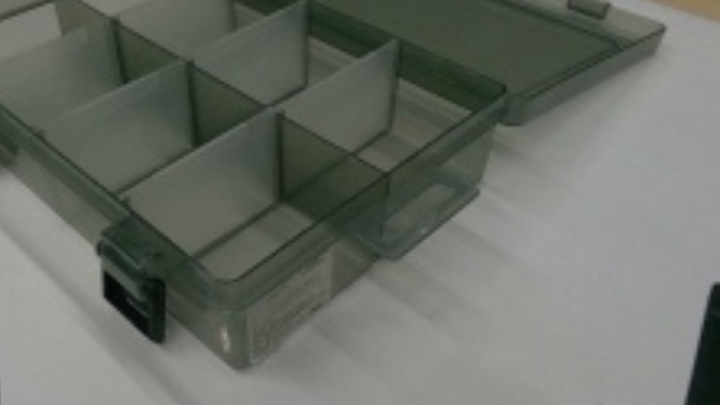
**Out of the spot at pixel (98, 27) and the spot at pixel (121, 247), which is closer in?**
The spot at pixel (121, 247)

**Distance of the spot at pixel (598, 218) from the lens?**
26.5 cm

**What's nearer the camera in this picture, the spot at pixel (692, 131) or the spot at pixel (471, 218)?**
The spot at pixel (471, 218)

